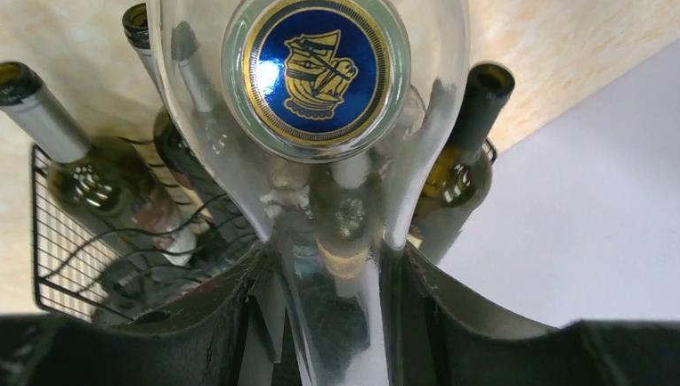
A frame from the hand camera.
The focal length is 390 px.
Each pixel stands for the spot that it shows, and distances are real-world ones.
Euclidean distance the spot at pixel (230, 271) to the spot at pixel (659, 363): 89 mm
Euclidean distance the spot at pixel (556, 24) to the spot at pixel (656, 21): 201 mm
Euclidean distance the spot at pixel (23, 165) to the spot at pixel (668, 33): 840 mm
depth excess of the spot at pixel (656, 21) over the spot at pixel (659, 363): 494 mm
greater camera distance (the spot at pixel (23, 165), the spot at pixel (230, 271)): the spot at pixel (23, 165)
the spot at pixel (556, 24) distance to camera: 453 mm
